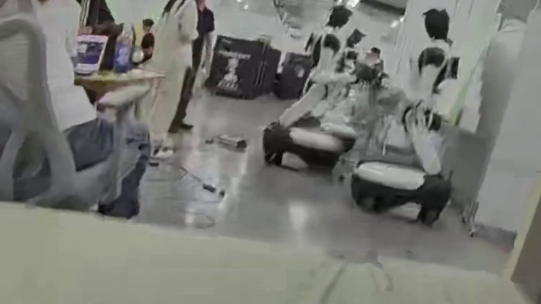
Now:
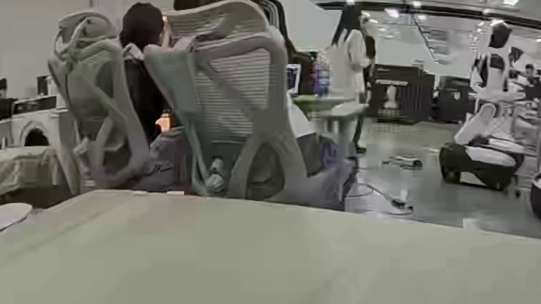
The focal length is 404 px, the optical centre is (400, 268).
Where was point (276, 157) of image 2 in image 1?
[43, 150]
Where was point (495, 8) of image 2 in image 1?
out of view
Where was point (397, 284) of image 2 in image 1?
out of view
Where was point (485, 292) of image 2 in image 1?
out of view
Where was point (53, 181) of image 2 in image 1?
out of view
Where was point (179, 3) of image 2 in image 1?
out of view
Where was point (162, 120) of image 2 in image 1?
out of view
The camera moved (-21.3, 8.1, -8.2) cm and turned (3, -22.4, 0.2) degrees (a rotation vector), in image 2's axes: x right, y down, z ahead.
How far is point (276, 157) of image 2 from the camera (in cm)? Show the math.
Match in image 1: (43, 150)
Lens distortion: too large to triangulate
Depth by eye: about 118.8 cm
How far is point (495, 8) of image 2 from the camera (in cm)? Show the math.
Match in image 1: out of view, so can't triangulate
Depth by eye: about 643.9 cm
